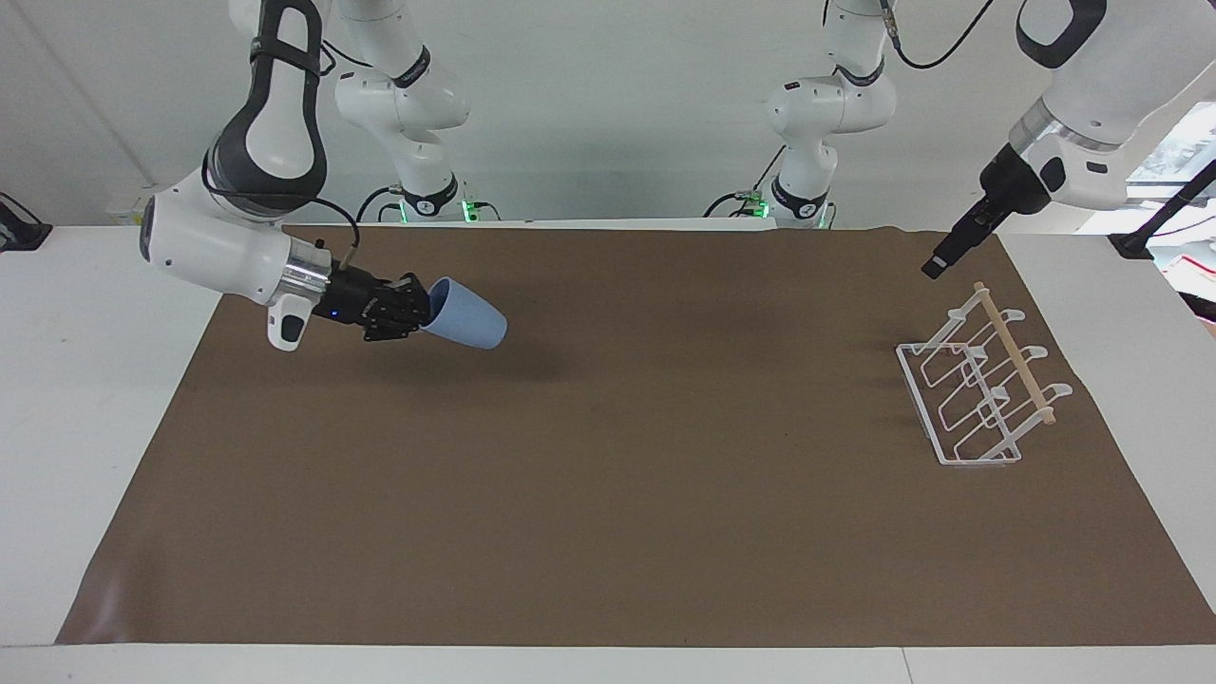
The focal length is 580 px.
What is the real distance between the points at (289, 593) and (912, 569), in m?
0.89
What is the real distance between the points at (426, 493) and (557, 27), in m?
1.22
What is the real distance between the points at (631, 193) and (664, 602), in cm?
143.9
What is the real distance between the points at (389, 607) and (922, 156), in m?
1.95
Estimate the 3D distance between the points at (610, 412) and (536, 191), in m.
1.17
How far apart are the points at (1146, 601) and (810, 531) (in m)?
0.47
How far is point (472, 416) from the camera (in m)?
0.98
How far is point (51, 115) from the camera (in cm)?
165.2
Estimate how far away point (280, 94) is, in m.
0.60
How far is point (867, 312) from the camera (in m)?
1.12
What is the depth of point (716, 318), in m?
1.11
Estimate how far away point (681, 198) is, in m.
2.00
